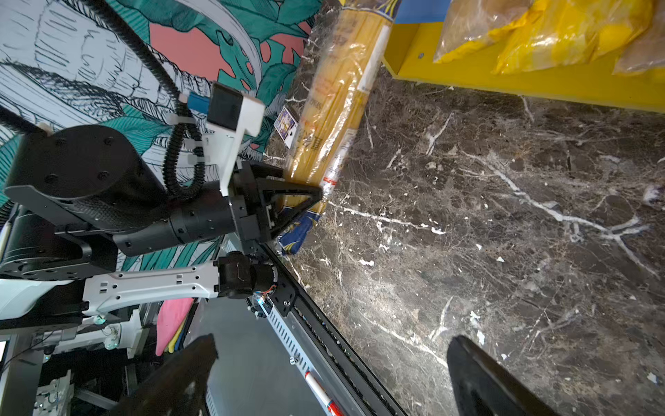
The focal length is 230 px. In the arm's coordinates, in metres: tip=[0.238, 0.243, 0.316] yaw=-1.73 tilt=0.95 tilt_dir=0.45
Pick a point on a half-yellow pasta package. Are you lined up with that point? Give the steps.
Half-yellow pasta package: at (349, 64)
Spot straight below the gripper: (468, 303)
Gap right in the picture ~ -0.026 m
Gap up in the picture ~ 0.200 m
Picture right, in the arm's axes = (cos(yaw), sin(yaw)) = (cos(-1.73), sin(-1.73)) = (-0.159, -0.987)
Picture up, in the arm's axes = (-sin(yaw), cos(yaw)) = (0.987, -0.159)
Move = gap right * picture right + gap up * picture up = -0.026 * (-0.159, -0.987) + 0.200 * (0.987, -0.159) = (0.202, -0.006) m
Goal = tip + move = (0.238, 0.243) + (0.202, -0.006) = (0.440, 0.237) m
Length of the move = sqrt(0.202**2 + (-0.006)**2) = 0.202 m
Lined up (within 0.02 m)? 0.202 >= 0.02, so no
